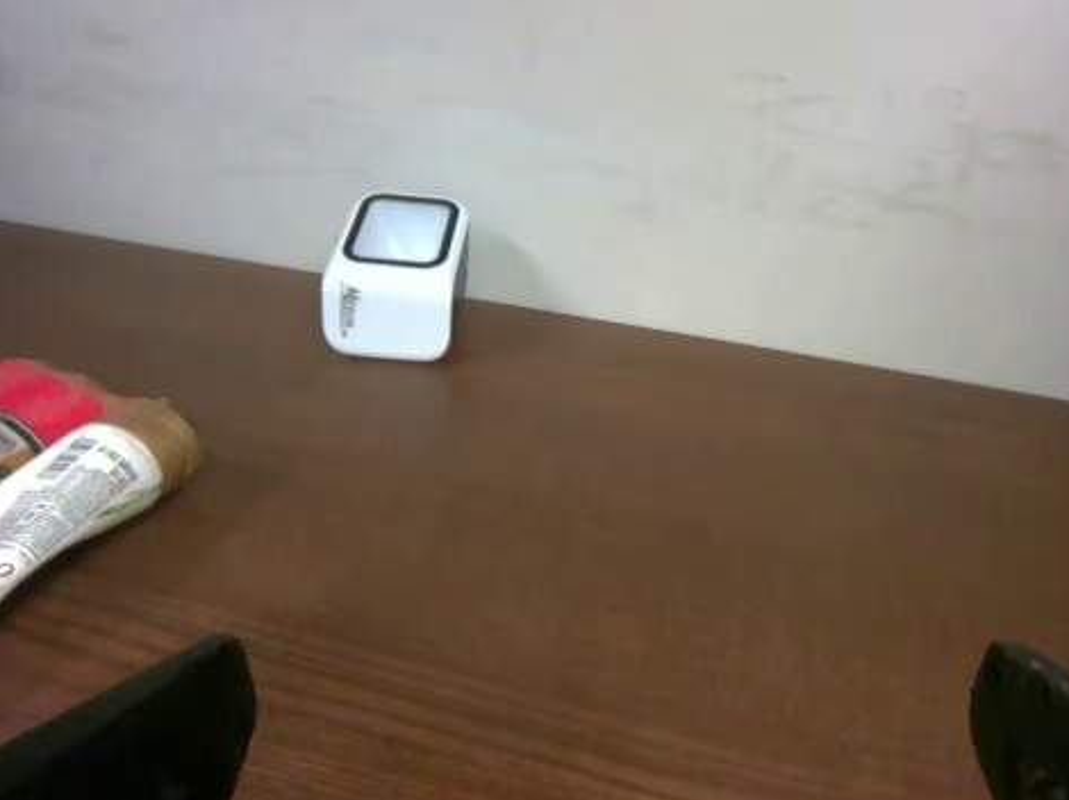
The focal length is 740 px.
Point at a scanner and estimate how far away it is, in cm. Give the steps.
Position in the image: (394, 276)
Edge pixels: (325, 269), (461, 284)
Apparent size = √((461 - 325)² + (284 - 269)²) = 137 px
Physical size ≈ 9.4 cm
Depth = focal length × physical size / apparent size = 740 × 9.4 / 137 = 50.8 cm
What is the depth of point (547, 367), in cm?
55.4
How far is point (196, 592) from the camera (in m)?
0.324
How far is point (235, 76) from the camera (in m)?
0.595
